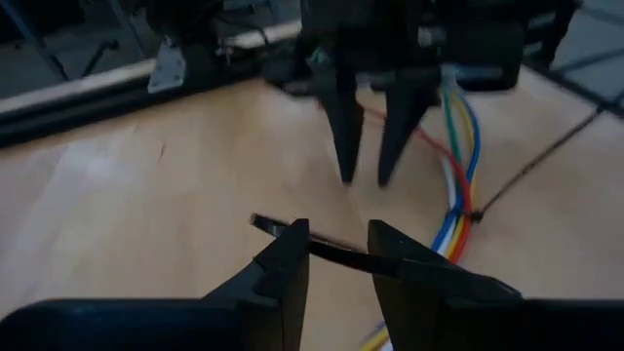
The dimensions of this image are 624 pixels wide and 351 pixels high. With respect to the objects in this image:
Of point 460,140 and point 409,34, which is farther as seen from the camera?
point 460,140

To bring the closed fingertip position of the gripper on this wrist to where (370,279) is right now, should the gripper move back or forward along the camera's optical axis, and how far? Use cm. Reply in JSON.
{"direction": "forward", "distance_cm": 9.6}

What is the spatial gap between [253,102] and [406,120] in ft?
0.752

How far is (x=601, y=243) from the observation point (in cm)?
19.7

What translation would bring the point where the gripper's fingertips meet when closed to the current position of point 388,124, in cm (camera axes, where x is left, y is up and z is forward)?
(-4.3, 5.8, 11.7)

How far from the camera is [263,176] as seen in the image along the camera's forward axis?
29.4 cm

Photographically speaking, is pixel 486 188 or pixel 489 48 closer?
pixel 489 48

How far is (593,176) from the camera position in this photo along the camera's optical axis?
234 mm

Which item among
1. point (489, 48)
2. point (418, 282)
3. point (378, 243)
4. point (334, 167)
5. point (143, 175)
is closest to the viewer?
point (418, 282)

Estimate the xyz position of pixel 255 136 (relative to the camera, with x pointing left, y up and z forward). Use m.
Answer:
(0.063, 0.046, 0.343)

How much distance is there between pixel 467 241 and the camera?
0.703ft

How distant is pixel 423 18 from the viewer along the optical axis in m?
0.202

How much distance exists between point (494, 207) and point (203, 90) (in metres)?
0.378

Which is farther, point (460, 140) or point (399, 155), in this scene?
point (460, 140)

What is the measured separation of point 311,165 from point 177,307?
0.261 meters

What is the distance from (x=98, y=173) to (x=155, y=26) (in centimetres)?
19.6

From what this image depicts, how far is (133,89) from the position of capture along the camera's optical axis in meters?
0.443

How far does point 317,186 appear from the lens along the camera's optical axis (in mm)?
273

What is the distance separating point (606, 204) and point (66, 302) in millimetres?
293

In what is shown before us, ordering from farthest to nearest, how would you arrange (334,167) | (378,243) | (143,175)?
(143,175)
(334,167)
(378,243)

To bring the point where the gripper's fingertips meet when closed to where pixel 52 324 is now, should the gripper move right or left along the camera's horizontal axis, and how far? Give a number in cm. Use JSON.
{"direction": "left", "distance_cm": 3.9}

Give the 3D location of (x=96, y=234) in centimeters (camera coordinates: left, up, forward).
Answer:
(19.2, -4.9, 27.5)

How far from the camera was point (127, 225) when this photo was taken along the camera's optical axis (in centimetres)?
27.7

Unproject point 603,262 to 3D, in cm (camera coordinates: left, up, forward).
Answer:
(-17.2, -5.0, 18.6)

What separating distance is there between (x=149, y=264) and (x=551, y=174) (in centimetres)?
31.9

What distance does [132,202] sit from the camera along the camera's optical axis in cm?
29.8

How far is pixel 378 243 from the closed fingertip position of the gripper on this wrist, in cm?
1.9
